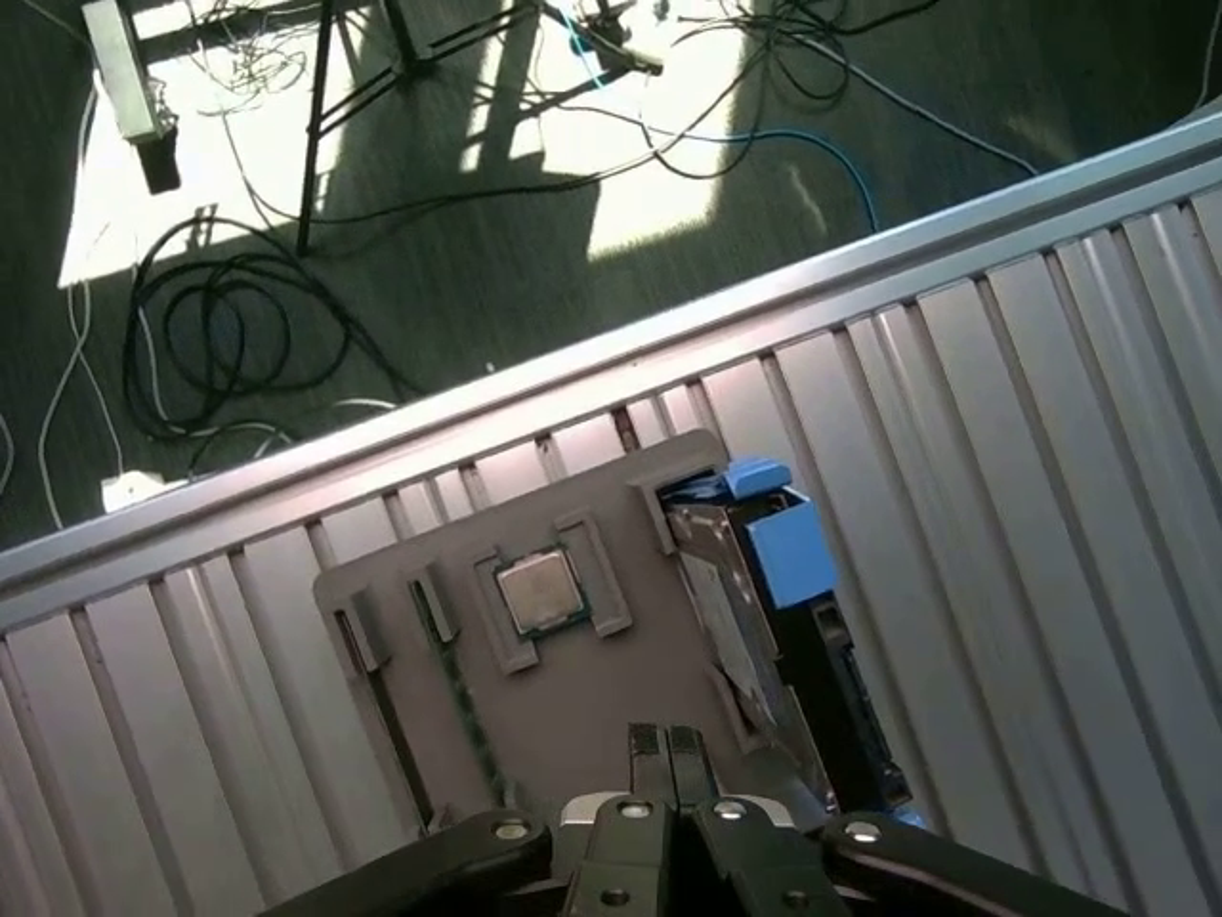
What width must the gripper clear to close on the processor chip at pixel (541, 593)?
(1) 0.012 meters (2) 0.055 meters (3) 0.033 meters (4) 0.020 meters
(3)
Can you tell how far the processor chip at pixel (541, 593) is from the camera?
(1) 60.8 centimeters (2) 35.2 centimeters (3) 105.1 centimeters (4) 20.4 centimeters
(2)
